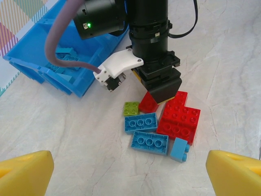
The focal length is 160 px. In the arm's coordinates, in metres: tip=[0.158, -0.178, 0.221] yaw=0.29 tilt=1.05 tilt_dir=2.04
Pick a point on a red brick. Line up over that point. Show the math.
Red brick: at (147, 104)
Spot straight below the gripper: (167, 185)
Offset right in the picture ≈ -0.018 m
Offset up in the picture ≈ 0.145 m
Picture right, in the arm's axes = (cos(yaw), sin(yaw)) = (cos(0.29), sin(0.29)) = (0.958, 0.286)
Picture up, in the arm's axes = (-sin(yaw), cos(yaw)) = (-0.286, 0.958)
Move = offset right · picture right + offset up · picture up = -0.018 · (0.958, 0.286) + 0.145 · (-0.286, 0.958) = (-0.059, 0.134) m
New position = tip + move = (0.158, -0.178) + (-0.059, 0.134) = (0.099, -0.044) m
Distance to move = √((-0.059)² + 0.134²) = 0.146 m
Lined up before the move (within 0.02 m)? 0.146 ≥ 0.02, so no
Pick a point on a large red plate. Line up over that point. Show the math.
Large red plate: at (179, 118)
Spot straight below the gripper: (167, 185)
Offset right in the picture ≈ 0.037 m
Offset up in the picture ≈ 0.105 m
Picture right, in the arm's axes = (cos(yaw), sin(yaw)) = (cos(0.29), sin(0.29)) = (0.958, 0.286)
Picture up, in the arm's axes = (-sin(yaw), cos(yaw)) = (-0.286, 0.958)
Move = offset right · picture right + offset up · picture up = 0.037 · (0.958, 0.286) + 0.105 · (-0.286, 0.958) = (0.005, 0.111) m
New position = tip + move = (0.158, -0.178) + (0.005, 0.111) = (0.163, -0.067) m
Distance to move = √(0.005² + 0.111²) = 0.111 m
Lined up before the move (within 0.02 m)? 0.111 ≥ 0.02, so no
